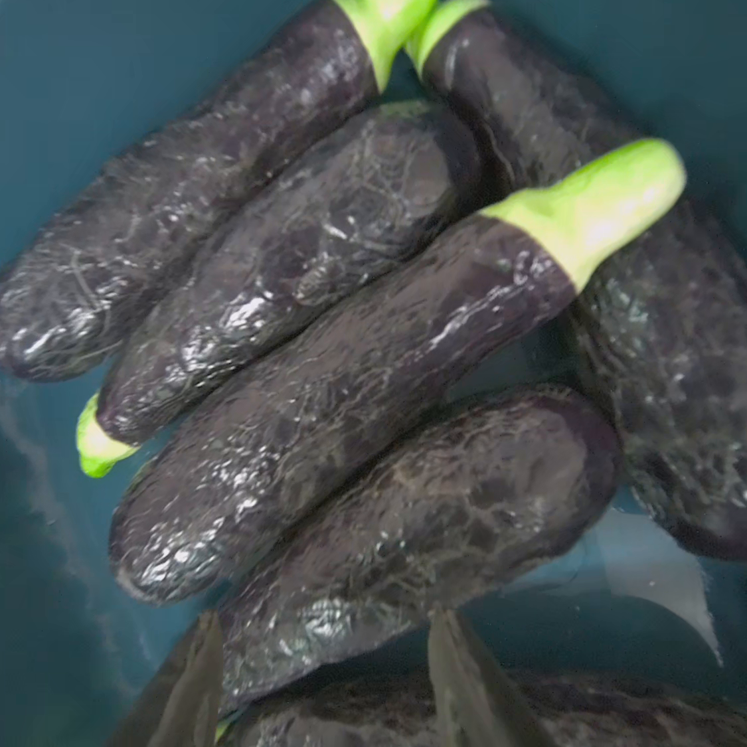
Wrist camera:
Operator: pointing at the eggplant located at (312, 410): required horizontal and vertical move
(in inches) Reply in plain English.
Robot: 0.2 inches to the left and 1.3 inches up to line up with the eggplant located at (312, 410).
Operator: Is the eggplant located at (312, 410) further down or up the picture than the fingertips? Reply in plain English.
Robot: The eggplant located at (312, 410) is further up in the picture.
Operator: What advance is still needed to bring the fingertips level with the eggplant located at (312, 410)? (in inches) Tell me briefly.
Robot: Looks like 1.2 inches.
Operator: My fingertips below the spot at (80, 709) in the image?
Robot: No.
